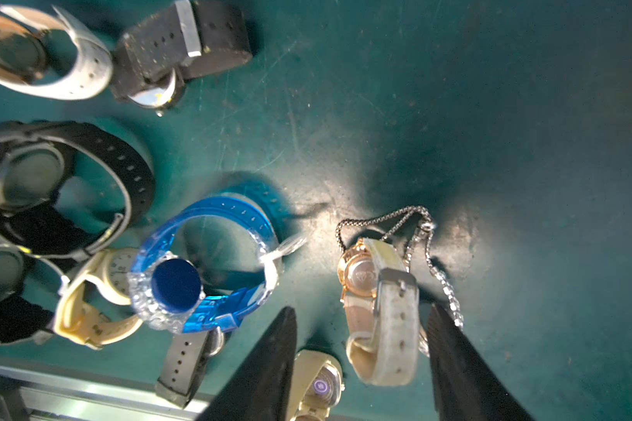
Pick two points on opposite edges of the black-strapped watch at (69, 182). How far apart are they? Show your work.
Actual size: about 7.2 cm
Edge pixels: (69, 121), (69, 258)
Apparent size = 258 - 121 = 137 px
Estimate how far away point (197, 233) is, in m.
0.164
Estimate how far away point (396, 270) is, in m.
0.098
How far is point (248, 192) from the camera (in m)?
0.152
